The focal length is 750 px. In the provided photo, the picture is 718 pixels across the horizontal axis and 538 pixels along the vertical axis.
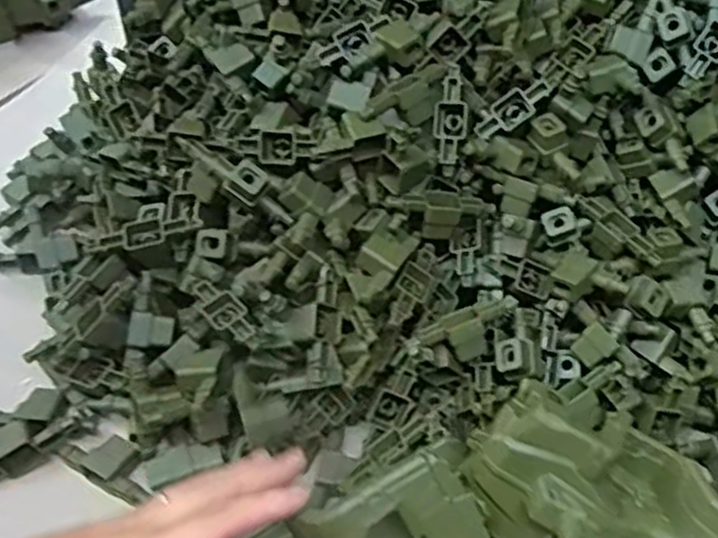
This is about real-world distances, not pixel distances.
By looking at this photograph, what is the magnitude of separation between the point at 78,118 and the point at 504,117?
35.1 centimetres

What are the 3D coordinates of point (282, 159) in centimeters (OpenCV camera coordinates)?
(-4.4, -6.9, 48.0)

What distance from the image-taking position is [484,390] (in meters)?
0.445

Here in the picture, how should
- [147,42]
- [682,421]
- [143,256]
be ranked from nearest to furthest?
1. [682,421]
2. [143,256]
3. [147,42]

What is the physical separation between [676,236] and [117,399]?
1.167 feet

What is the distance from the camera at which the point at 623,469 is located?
383 mm

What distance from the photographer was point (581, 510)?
34.7 centimetres

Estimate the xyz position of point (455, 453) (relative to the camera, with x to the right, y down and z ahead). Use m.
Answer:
(0.054, 0.098, 0.394)

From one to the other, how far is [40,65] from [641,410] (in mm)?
630

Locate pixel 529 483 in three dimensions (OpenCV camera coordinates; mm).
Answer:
(84, 104, 354)

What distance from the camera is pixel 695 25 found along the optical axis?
1.471 ft

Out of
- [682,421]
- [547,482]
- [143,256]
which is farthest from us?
[143,256]

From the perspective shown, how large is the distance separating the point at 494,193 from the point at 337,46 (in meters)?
0.141

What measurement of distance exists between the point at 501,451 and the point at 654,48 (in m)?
0.279

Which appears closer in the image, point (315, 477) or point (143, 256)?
point (315, 477)

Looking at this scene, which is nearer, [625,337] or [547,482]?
[547,482]

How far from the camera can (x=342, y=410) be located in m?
0.462

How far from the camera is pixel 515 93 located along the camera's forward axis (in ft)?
1.519

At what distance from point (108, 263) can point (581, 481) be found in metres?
0.309

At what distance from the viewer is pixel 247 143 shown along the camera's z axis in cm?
47.7

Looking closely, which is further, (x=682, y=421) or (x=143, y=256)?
(x=143, y=256)

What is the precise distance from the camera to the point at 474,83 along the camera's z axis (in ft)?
1.543

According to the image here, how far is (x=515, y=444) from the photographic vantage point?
0.353 m
